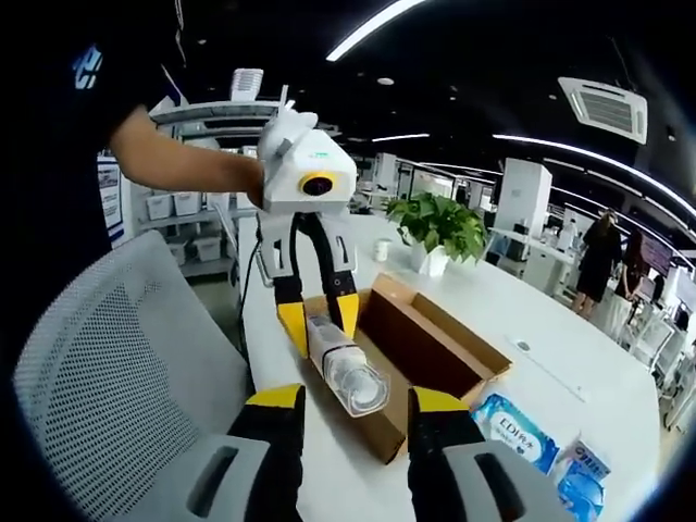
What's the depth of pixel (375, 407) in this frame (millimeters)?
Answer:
117
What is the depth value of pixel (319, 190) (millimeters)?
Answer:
165
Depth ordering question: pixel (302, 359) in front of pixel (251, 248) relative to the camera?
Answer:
yes
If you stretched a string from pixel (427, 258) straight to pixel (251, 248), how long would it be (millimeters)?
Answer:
704
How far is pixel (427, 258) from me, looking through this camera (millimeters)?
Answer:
798
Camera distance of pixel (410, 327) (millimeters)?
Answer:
390
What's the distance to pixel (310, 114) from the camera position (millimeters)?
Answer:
151
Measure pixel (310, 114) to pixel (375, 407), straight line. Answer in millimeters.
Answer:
217
